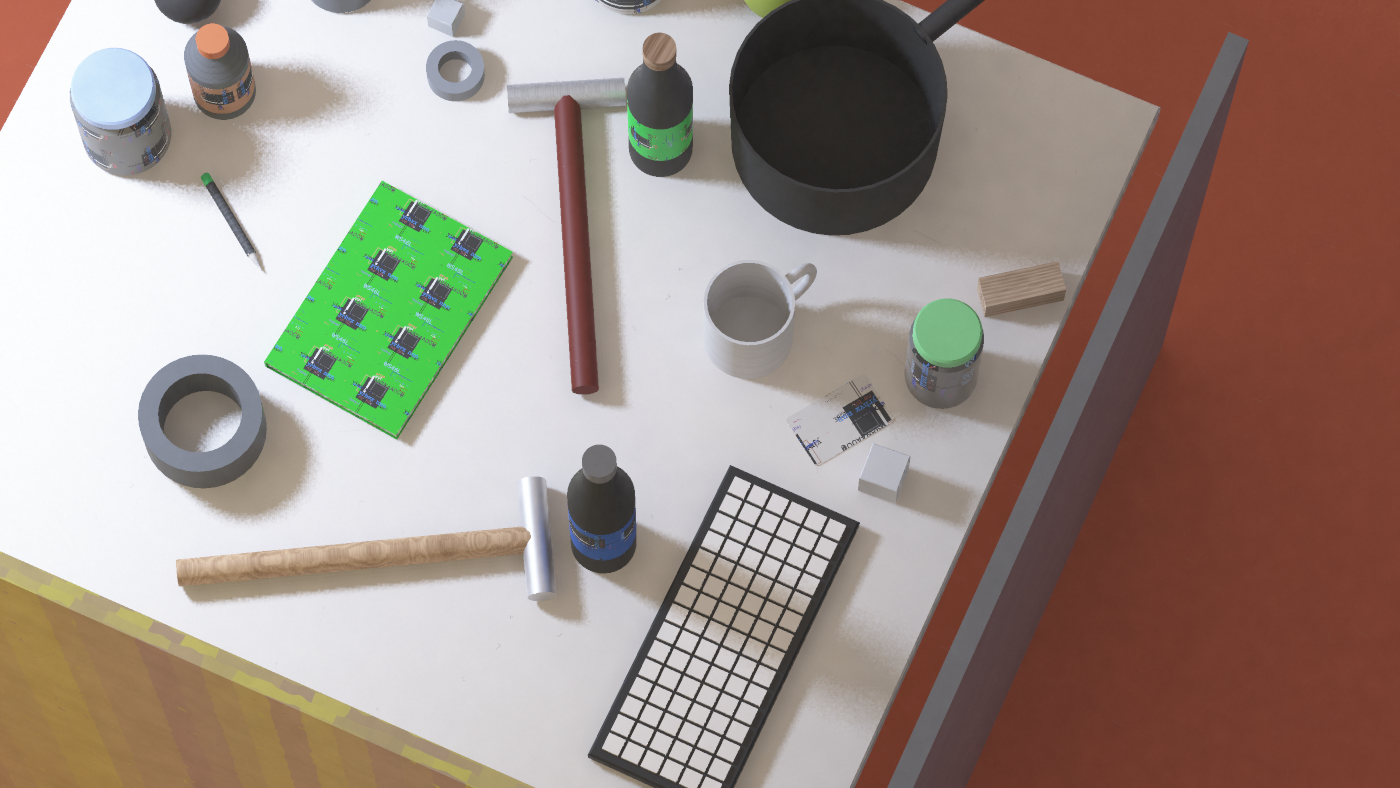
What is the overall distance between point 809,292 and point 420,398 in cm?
37.3

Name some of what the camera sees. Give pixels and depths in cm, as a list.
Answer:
- bottle (602, 512): 405.8 cm

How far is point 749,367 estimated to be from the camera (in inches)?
166.82

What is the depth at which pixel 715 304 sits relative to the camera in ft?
14.00

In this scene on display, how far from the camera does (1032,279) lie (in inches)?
168.12

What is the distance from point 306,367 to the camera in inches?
167.51

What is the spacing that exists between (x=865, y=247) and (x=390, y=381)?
1.505 ft

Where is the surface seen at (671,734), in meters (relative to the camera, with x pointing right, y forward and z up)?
(-0.025, 4.137, -0.304)

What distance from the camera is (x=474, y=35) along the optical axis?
4380 mm

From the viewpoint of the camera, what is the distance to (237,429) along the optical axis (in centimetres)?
419.8

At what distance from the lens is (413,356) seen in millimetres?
4259

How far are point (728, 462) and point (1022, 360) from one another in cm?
28.9

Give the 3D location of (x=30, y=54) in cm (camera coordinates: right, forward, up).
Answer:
(-72.7, 503.7, 36.9)

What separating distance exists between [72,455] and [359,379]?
10.66 inches

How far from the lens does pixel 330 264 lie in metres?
4.29
